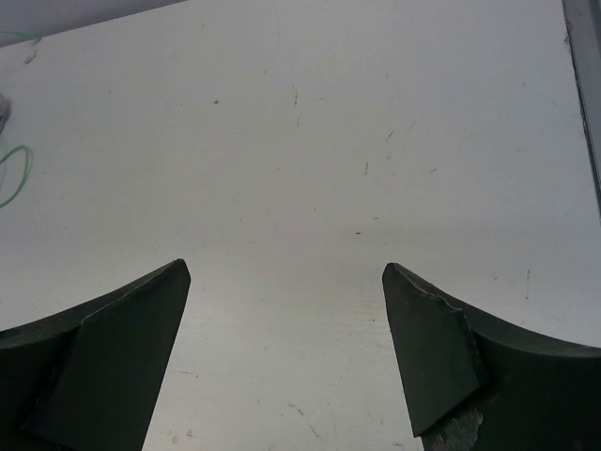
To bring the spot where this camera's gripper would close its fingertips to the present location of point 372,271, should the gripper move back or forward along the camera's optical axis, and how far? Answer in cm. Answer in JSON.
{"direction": "forward", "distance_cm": 17.8}

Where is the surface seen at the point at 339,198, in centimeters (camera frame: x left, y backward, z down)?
(-3.8, -36.4, -3.2)

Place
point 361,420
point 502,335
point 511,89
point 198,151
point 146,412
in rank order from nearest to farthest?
1. point 502,335
2. point 146,412
3. point 361,420
4. point 511,89
5. point 198,151

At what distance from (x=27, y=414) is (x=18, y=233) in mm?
558

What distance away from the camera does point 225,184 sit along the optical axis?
416mm

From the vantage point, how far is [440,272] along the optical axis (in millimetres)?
308

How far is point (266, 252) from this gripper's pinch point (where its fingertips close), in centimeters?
22.0

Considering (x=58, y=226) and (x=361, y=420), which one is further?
(x=58, y=226)

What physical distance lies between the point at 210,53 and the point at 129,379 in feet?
1.68

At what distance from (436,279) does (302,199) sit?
15.0 cm

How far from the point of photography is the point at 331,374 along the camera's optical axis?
0.31 meters

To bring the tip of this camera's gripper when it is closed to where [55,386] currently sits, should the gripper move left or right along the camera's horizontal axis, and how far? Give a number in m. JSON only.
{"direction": "left", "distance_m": 0.041}

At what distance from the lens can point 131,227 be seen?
17.27 inches

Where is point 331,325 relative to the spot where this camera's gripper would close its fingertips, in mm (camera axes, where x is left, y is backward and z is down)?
(-33, -171, 66)

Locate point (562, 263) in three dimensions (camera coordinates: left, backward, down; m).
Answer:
(-0.203, -0.281, 0.025)

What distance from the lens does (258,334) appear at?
33.9cm

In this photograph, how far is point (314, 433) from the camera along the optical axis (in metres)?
0.29

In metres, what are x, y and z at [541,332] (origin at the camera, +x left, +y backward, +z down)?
(-0.178, -0.269, 0.075)

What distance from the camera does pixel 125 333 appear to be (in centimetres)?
9.8

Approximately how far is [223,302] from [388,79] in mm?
293

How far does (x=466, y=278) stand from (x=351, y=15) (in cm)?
35.0

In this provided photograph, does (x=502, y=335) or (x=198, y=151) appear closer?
(x=502, y=335)

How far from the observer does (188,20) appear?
1.841 ft

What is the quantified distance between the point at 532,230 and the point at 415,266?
0.320 feet

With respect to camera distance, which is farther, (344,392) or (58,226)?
(58,226)

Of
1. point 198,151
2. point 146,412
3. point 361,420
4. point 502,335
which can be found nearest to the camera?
point 502,335

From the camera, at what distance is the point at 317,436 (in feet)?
0.96
